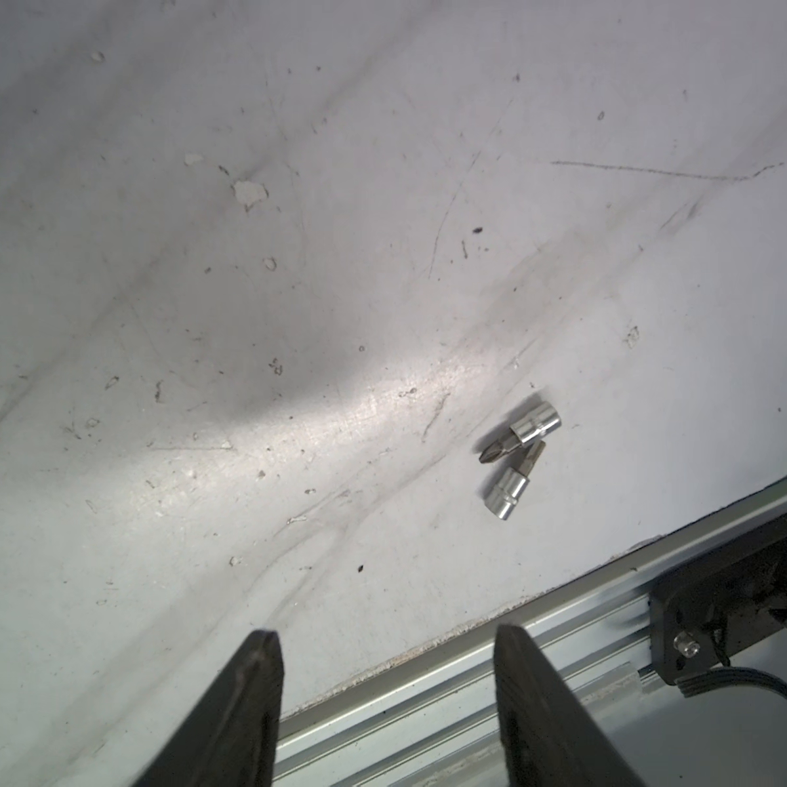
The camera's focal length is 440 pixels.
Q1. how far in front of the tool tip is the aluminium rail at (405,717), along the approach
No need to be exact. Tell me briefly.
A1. The approach-axis offset between the TCP and the aluminium rail at (405,717) is 0.06m.

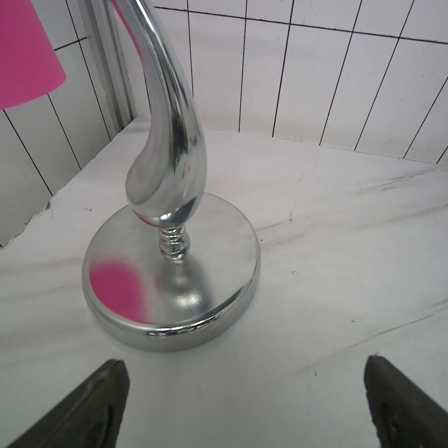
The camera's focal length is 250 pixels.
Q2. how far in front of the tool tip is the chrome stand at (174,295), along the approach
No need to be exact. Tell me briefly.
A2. The approach-axis offset between the TCP and the chrome stand at (174,295) is 0.08m.

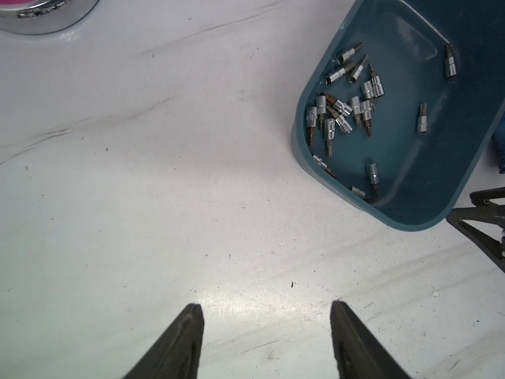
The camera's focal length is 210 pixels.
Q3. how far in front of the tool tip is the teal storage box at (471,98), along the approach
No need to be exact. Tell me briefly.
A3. The approach-axis offset between the TCP and the teal storage box at (471,98) is 0.19m.

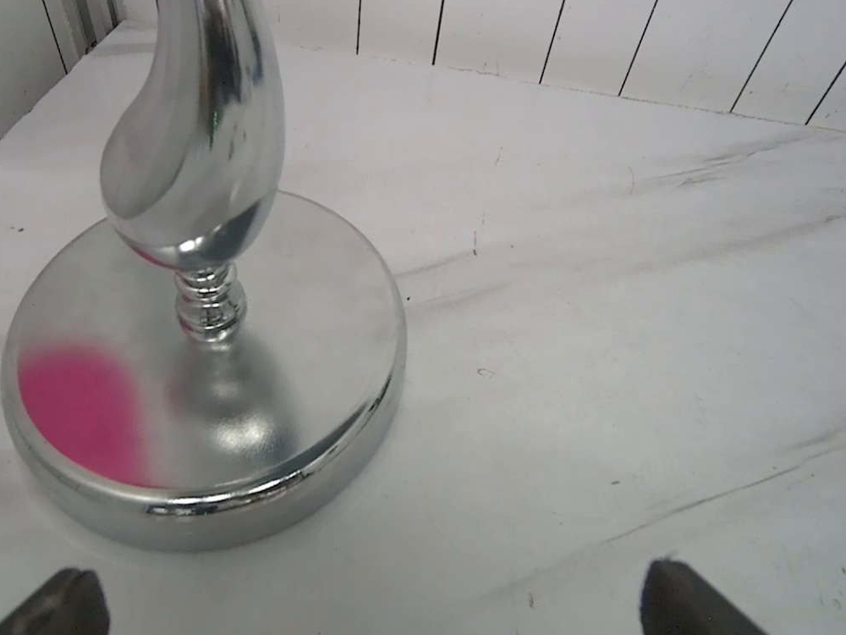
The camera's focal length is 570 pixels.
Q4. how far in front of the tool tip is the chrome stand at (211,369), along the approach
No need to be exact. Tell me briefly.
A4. The approach-axis offset between the TCP and the chrome stand at (211,369) is 0.10m.

